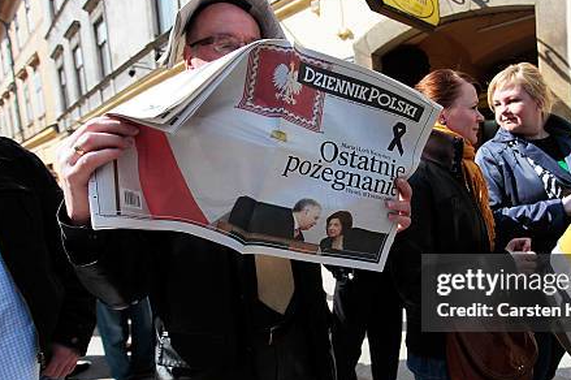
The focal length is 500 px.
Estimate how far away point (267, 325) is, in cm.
116.2
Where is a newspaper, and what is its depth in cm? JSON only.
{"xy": [269, 155], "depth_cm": 87.3}
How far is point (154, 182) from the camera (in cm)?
84.9
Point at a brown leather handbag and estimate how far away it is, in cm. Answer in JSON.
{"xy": [489, 366], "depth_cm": 129.8}
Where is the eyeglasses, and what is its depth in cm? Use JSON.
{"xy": [220, 43], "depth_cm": 109.2}
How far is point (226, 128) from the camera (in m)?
0.844
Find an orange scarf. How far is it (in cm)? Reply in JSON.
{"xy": [474, 181], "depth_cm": 139.2}
